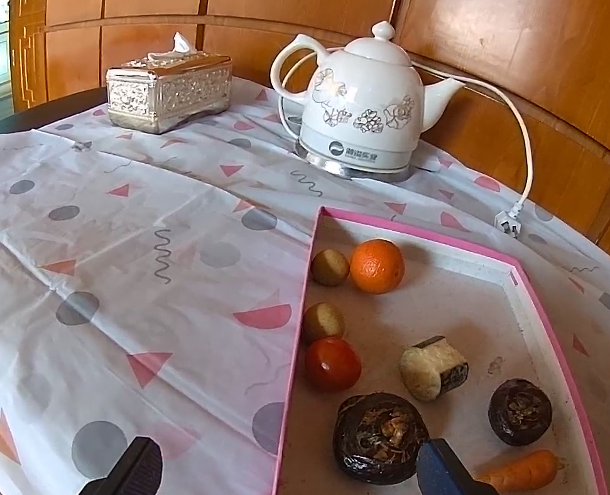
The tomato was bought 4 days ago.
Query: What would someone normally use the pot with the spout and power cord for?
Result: Boiling water
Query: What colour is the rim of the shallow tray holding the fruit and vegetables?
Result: The rim of the tray is pink.
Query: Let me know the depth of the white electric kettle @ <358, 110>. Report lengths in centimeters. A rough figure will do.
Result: 41
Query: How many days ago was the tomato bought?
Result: The tomato was bought 4 days ago.
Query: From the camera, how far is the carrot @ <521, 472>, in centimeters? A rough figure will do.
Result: 15
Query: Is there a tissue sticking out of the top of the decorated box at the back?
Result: Yes, a white tissue is poking out of the top.
